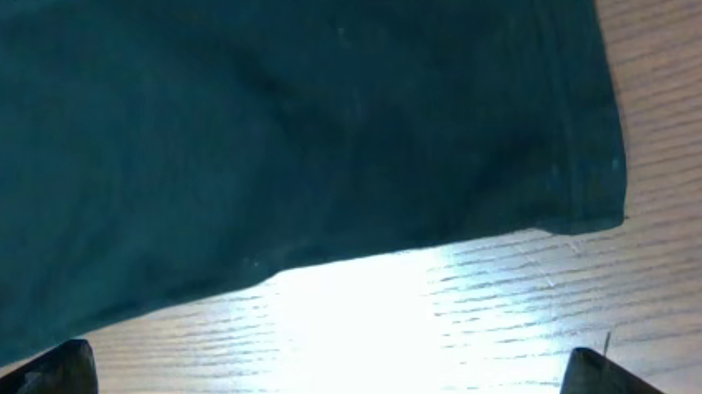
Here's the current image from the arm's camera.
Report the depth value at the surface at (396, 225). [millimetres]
226mm

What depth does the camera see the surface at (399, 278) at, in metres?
0.235m

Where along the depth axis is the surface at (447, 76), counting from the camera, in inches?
7.9in

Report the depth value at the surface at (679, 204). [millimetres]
202mm

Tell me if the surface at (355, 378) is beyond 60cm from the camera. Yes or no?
no

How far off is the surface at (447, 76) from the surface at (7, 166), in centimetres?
21.3cm

